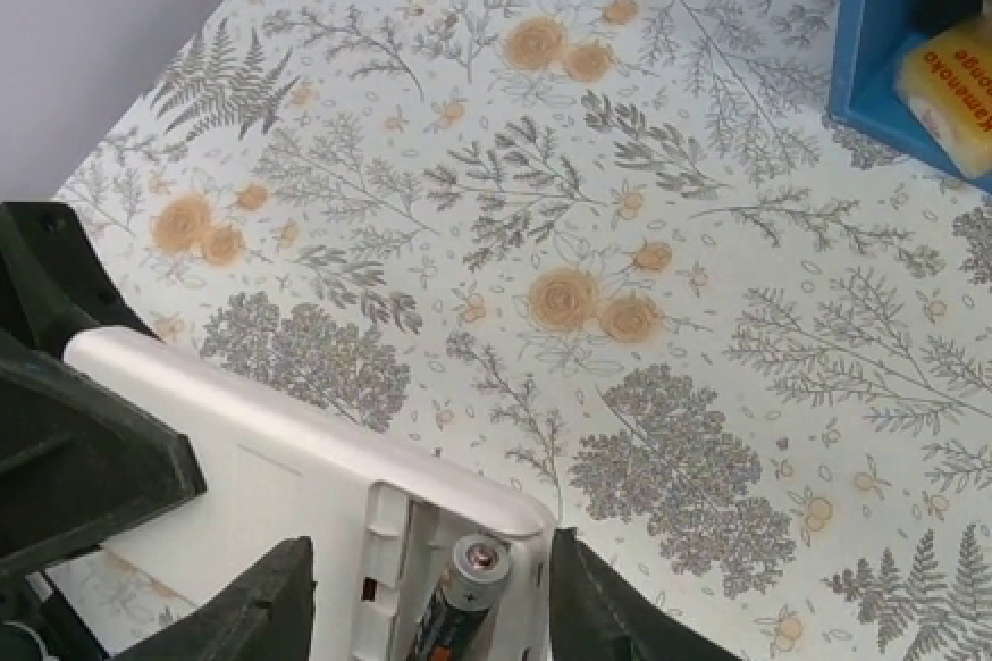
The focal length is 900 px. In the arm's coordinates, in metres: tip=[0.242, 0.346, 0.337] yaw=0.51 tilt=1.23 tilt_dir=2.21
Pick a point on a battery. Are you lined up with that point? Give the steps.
Battery: pixel (475, 575)
Where the gripper would land if lowered vertically: (437, 562)
Offset right in the image: about 0.007 m
Offset up in the image: about -0.003 m
Image right, in the arm's axes = (cos(yaw), sin(yaw)) = (cos(0.51), sin(0.51)) = (0.873, 0.488)
Image up, in the arm's axes = (-sin(yaw), cos(yaw)) = (-0.488, 0.873)
Move = offset right * image right + offset up * image up = 0.007 * (0.873, 0.488) + (-0.003) * (-0.488, 0.873) = (0.008, 0.001) m
Target = tip + move = (0.242, 0.346) + (0.008, 0.001) = (0.250, 0.347) m
Length of the move = sqrt(0.008^2 + 0.001^2) = 0.008 m
Lined up (within 0.02 m)? 0.008 < 0.02, so yes
